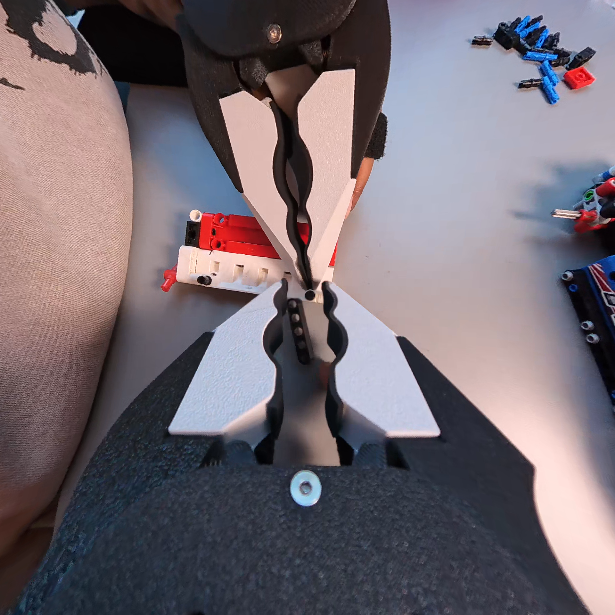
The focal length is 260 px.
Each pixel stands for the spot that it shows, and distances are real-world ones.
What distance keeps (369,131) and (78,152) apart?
161mm

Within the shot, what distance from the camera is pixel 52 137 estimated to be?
0.137 meters

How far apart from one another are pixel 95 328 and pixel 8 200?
6.9 cm

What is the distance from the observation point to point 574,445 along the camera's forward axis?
142mm

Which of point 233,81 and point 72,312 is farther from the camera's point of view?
point 72,312

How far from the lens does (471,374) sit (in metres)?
0.153

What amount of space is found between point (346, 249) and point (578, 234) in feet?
0.523

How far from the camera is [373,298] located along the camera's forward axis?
0.548 feet

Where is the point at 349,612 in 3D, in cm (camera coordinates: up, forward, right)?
(-4.3, 3.7, 0.6)

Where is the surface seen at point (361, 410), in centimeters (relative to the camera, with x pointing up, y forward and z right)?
(-2.7, 6.8, 1.4)

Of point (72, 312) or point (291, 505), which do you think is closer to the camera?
point (291, 505)

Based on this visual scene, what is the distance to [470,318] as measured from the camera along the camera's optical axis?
0.162 metres

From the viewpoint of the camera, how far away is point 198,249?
16.5 centimetres

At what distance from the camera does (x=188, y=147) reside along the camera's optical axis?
0.201 meters

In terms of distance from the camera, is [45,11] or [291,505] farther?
[45,11]

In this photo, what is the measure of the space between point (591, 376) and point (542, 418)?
1.62 inches

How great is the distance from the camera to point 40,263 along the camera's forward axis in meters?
0.128
